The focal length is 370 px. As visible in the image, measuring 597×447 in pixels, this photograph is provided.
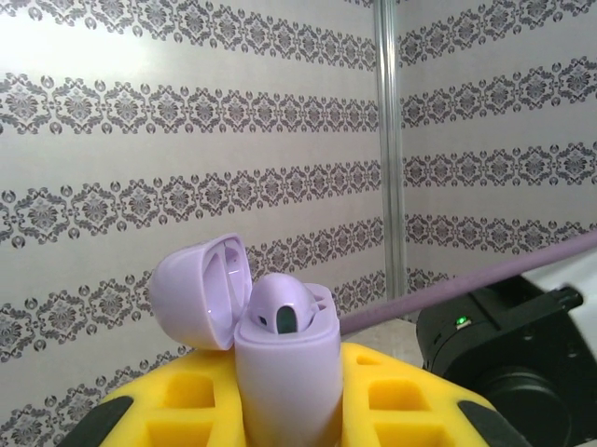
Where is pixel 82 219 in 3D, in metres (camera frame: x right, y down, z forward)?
(-0.279, -0.010, 0.484)

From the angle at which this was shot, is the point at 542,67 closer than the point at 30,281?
No

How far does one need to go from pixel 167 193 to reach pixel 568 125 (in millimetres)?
664

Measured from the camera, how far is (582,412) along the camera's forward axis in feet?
0.477

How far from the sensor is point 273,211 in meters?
0.686

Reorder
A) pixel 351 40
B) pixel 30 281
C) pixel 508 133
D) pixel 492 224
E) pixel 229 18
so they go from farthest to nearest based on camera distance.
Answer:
pixel 351 40, pixel 492 224, pixel 508 133, pixel 229 18, pixel 30 281

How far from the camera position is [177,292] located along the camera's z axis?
0.067 meters

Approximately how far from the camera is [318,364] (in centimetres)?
6.3

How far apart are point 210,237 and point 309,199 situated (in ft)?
0.745

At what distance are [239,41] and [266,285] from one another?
642 mm

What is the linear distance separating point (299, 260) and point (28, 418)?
18.78 inches

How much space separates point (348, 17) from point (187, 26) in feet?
1.252

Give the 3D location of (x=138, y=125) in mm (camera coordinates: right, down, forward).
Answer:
(-220, -145, 522)

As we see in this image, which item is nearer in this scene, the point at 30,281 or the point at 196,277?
the point at 196,277

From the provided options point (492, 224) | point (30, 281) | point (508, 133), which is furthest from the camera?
point (492, 224)

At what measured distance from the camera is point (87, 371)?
49.8 cm

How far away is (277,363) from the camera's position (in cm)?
6.2

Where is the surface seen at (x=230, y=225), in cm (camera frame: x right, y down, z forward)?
(-10.5, -0.1, 63.0)

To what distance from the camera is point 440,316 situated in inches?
7.76

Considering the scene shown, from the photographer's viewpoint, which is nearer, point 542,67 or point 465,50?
point 542,67

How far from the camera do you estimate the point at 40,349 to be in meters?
0.462

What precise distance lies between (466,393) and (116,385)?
0.576 metres

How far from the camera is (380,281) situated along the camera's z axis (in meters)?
0.903
